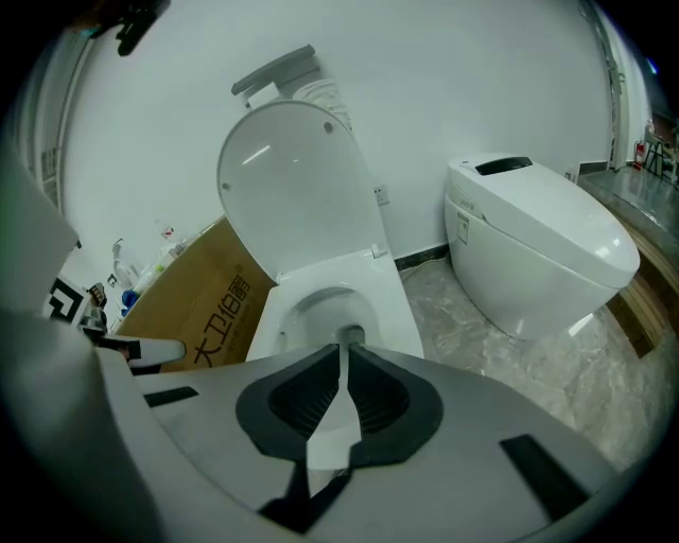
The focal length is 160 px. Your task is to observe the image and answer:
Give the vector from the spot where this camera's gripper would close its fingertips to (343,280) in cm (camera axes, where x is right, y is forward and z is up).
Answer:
(1.2, 27.1, 1.9)

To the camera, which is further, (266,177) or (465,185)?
(465,185)

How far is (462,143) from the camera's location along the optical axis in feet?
1.514

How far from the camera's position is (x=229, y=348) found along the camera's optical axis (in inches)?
16.42

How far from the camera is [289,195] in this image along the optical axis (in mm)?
336

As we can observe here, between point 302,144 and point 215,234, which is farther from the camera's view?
point 215,234

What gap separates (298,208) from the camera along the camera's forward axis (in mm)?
352

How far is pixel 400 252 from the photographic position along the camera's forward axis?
2.701 ft

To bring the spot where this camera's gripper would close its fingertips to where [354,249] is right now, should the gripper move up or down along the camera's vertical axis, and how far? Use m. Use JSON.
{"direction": "up", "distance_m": 0.096}

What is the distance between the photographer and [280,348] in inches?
14.73

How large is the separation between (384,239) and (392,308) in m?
0.176

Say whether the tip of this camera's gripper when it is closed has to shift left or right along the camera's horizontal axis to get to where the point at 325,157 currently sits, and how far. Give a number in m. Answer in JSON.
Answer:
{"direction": "left", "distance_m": 0.025}

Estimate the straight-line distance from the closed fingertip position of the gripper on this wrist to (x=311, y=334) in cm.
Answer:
40.6

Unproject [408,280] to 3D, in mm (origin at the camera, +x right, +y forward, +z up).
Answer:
(367, 828, -77)

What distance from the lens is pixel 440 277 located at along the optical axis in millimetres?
754

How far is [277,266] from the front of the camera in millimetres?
450

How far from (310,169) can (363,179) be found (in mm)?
113

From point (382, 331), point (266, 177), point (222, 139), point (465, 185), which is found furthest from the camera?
point (222, 139)

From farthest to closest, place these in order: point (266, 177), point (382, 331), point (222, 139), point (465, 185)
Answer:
point (222, 139) → point (465, 185) → point (266, 177) → point (382, 331)

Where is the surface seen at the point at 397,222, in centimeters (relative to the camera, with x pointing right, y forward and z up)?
(26.2, 71.0, 20.6)

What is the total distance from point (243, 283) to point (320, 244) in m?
0.387

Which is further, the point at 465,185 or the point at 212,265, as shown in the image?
the point at 212,265

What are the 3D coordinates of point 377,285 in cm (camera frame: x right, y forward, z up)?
(7.6, 33.0, -4.1)

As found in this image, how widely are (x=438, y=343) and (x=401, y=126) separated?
830 millimetres

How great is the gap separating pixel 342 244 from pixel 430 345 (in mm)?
525

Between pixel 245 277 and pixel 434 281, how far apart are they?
877 millimetres

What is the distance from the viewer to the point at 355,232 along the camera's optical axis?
38.0 cm
